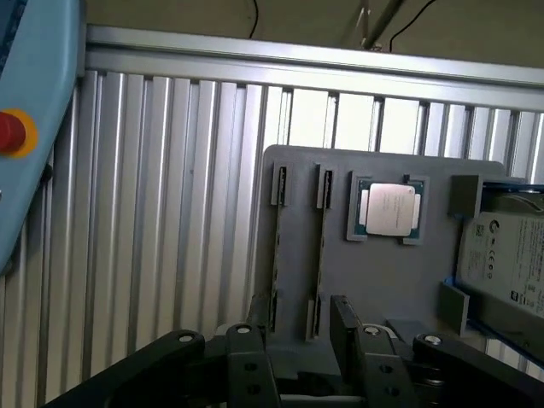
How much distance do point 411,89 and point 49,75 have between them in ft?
0.933

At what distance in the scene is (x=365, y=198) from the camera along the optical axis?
10.82 inches

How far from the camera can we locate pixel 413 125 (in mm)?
290

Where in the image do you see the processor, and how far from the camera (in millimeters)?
(388,208), 274 millimeters

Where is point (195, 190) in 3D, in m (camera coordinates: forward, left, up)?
(0.292, 0.067, 0.011)

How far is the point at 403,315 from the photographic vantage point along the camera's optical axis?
0.293 meters

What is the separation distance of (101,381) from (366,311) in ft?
0.827

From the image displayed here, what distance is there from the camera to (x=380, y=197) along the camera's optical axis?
274 millimetres

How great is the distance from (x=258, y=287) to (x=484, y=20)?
1.271m

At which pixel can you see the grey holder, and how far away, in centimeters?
[400, 290], 29.2 centimeters

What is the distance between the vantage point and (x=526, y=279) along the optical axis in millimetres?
210

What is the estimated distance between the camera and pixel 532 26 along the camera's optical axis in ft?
3.628

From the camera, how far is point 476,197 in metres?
0.249

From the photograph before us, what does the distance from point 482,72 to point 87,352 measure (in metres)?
0.427

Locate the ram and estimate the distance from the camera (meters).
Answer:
(321, 247), 0.281 meters

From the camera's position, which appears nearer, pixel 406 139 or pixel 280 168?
pixel 280 168

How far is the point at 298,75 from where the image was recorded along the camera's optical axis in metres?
0.287

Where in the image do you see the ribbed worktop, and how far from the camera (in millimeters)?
(171, 213), 293 millimeters

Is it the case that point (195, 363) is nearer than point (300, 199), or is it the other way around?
point (195, 363)

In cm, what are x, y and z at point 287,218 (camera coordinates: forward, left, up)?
(28.9, -1.3, -1.3)
